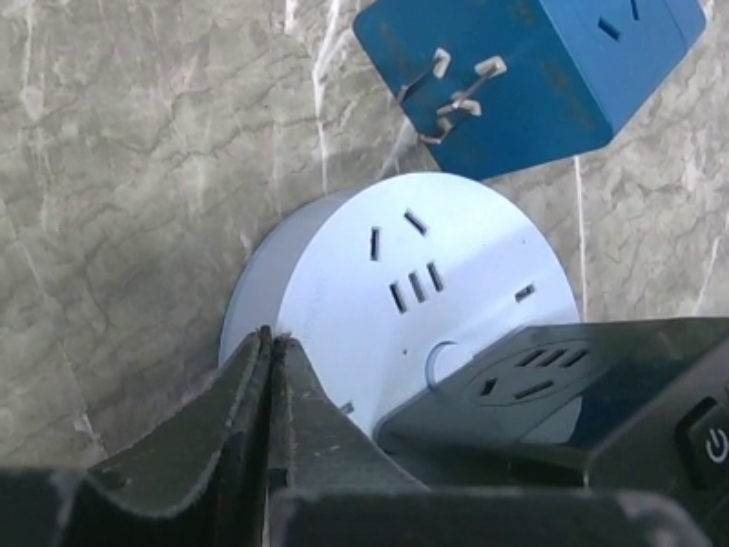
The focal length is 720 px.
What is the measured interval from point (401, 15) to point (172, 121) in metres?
0.07

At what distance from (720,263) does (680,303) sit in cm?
3.4

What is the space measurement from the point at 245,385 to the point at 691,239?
0.24 m

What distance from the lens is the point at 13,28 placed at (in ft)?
0.50

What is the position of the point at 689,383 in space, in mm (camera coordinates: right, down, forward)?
(56, 19, 128)

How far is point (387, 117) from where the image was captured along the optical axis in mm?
212

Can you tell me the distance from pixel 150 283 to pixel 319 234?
0.141 feet

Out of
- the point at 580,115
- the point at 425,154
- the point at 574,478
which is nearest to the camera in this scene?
the point at 574,478

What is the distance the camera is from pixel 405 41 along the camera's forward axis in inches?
7.72

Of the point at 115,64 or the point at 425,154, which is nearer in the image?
the point at 115,64

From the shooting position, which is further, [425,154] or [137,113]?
[425,154]

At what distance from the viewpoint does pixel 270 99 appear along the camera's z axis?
190 millimetres

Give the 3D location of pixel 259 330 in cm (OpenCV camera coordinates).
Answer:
(-2.2, 1.2, 15.0)

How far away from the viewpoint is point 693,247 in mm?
294

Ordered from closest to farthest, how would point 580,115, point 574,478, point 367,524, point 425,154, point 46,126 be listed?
1. point 367,524
2. point 574,478
3. point 46,126
4. point 580,115
5. point 425,154

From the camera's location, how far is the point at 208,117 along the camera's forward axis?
7.03 inches

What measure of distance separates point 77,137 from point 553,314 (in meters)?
0.13

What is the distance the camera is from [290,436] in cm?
9.1

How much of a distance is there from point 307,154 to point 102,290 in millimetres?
67

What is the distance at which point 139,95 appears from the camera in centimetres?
16.9

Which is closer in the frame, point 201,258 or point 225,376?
point 225,376

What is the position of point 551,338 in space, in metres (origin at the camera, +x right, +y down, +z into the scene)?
(0.043, 0.015, 0.172)

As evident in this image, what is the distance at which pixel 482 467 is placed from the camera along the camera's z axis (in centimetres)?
12.9
